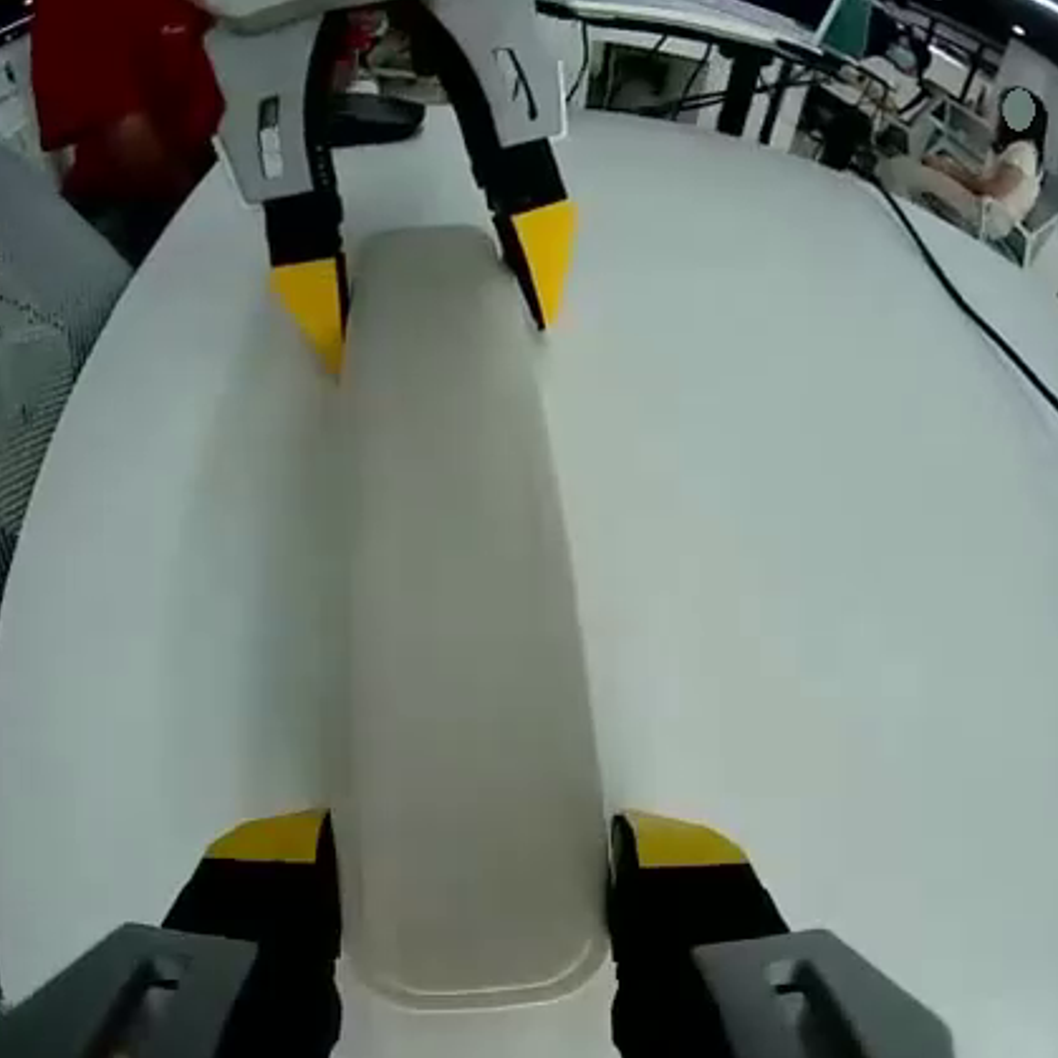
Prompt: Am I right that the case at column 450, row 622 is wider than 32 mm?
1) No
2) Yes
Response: 2

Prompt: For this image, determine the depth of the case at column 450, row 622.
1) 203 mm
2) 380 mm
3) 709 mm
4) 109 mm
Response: 4

